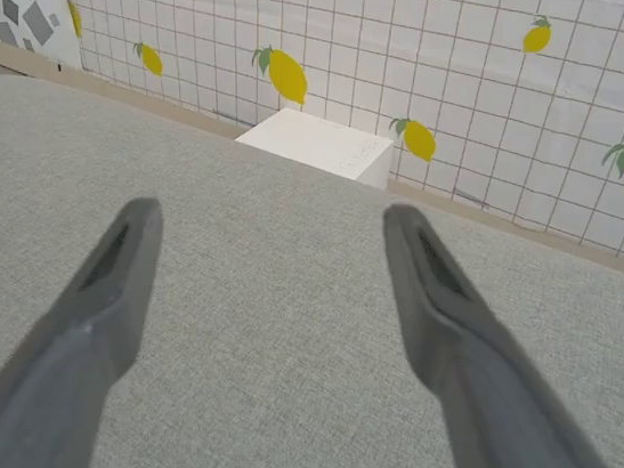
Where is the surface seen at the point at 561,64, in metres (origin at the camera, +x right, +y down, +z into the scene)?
(0.335, -0.229, 0.773)

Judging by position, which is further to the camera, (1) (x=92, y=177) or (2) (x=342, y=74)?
(2) (x=342, y=74)

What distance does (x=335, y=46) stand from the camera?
0.924m

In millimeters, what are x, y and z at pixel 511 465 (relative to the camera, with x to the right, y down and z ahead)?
(22, 26, 69)

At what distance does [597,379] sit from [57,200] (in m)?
0.334

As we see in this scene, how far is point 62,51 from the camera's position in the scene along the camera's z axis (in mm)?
1286

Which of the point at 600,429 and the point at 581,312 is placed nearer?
the point at 600,429

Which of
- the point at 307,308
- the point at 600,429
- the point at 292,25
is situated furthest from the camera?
the point at 292,25

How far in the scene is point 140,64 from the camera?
3.863ft

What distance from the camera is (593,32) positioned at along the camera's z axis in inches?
28.89

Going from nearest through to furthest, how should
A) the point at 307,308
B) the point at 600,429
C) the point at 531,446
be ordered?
the point at 531,446 < the point at 600,429 < the point at 307,308

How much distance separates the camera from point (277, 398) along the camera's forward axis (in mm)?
265

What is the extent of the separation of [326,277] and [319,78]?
0.701m

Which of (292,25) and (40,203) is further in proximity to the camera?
(292,25)

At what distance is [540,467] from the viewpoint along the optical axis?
0.221 ft

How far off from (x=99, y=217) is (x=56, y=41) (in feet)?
3.713

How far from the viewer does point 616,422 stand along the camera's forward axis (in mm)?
278

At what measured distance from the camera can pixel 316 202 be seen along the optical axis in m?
0.410

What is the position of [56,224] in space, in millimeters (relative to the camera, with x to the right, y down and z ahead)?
(-164, -5, 350)

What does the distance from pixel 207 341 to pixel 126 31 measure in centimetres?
104.9

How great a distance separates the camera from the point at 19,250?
32.7cm

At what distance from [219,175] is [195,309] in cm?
15.0

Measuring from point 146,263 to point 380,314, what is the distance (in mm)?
234
